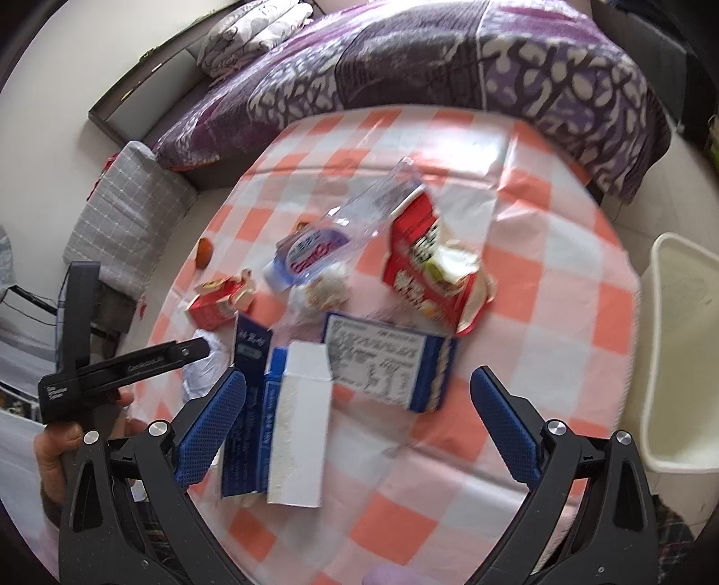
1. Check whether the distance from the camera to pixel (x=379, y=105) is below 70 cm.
Yes.
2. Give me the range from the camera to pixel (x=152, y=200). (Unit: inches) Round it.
40 in.
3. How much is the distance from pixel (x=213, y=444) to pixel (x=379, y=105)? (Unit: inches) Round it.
20 in.
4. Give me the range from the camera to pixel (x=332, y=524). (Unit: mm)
175 mm.
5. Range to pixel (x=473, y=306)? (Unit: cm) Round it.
19 cm.
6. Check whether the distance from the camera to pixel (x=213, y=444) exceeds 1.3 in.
Yes.
